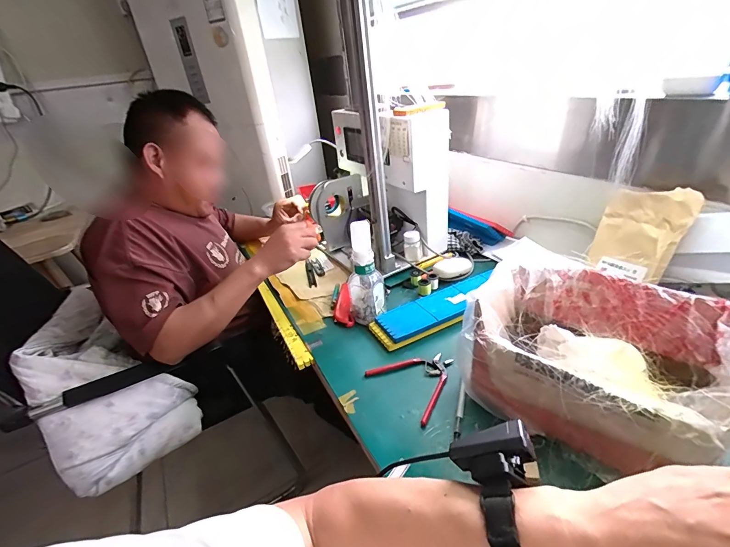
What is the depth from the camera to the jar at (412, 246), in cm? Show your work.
Edges: (410, 230), (414, 263)
Physical size across the line of sight: about 8.0 cm
Apparent size = sqrt((414 - 410)^2 + (263 - 230)^2) = 33 px
Focal length: about 370 px
Distance = focal length * physical size / apparent size = 370 * 8.0 / 33 = 89.7 cm
